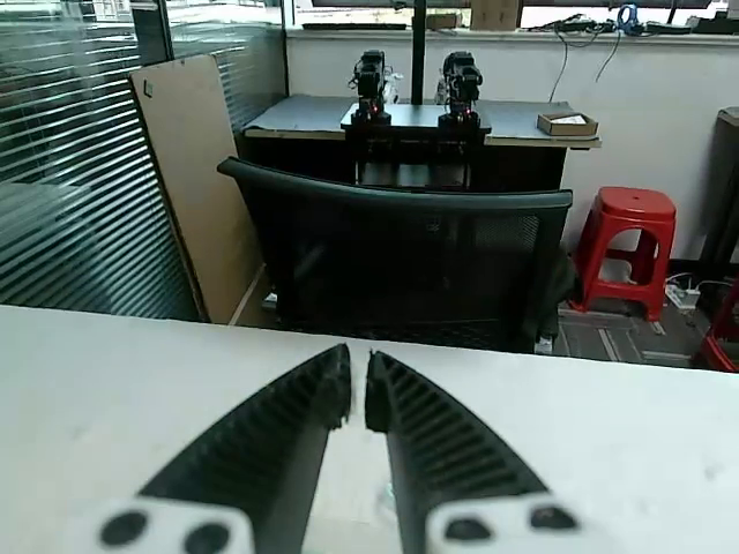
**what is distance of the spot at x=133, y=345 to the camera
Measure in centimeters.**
65.0 cm

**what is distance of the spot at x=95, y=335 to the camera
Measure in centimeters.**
66.8 cm

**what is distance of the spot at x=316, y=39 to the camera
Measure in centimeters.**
216.7 cm

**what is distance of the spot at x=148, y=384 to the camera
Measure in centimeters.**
58.9 cm

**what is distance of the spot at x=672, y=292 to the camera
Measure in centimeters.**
220.8 cm

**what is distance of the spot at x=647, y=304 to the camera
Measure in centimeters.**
209.0 cm

